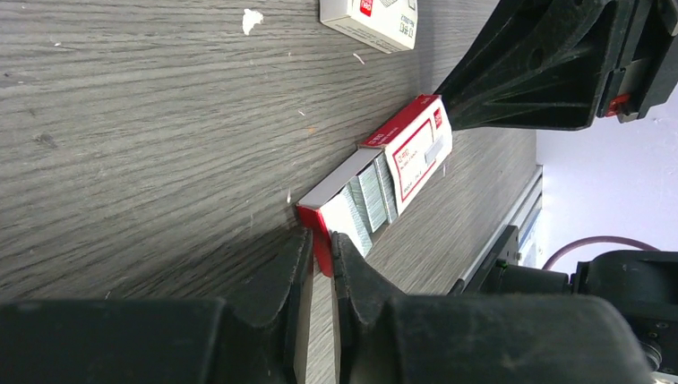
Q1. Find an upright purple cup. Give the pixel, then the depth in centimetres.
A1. Upright purple cup not visible

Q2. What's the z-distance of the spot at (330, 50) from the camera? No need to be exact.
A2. 16 centimeters

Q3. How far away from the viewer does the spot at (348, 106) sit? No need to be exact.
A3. 17 centimeters

